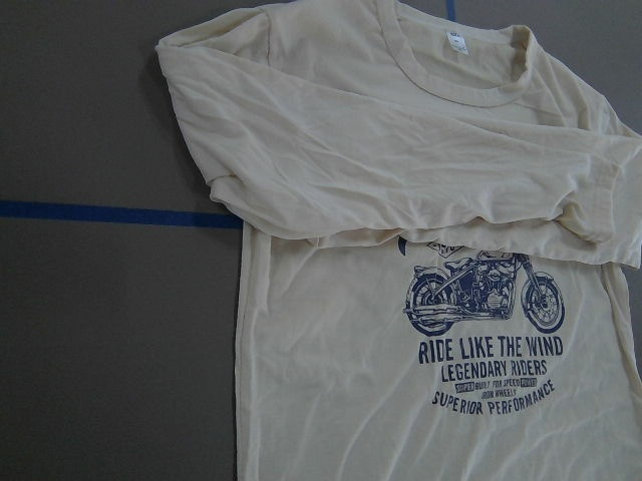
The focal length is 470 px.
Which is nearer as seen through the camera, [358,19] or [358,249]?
[358,249]

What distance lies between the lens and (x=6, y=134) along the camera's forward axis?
276mm

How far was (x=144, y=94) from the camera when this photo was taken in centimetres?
31.5

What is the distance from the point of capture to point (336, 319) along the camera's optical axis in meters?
0.339

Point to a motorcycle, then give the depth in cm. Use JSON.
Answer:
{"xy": [484, 293], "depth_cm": 40.1}

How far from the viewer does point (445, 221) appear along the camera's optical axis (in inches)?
15.15

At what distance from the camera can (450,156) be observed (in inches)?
16.02

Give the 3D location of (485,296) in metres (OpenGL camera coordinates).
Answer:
(0.140, -0.045, -0.400)

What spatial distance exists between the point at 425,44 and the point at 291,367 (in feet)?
1.007

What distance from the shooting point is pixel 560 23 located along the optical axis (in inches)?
20.48

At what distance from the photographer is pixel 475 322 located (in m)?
0.390

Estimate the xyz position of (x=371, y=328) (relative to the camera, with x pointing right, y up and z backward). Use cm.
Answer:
(3.8, -6.4, -34.9)

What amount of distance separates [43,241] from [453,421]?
12.28 inches

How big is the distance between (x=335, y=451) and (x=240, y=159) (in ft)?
0.691

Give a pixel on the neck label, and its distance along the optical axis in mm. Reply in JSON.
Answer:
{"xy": [456, 41], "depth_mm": 435}

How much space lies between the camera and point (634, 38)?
577mm

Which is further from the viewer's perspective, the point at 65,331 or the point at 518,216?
the point at 518,216

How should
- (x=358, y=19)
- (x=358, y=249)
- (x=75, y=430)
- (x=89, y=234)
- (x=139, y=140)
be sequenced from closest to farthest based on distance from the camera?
(x=75, y=430), (x=89, y=234), (x=139, y=140), (x=358, y=249), (x=358, y=19)

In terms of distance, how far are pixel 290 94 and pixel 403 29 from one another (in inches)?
5.46
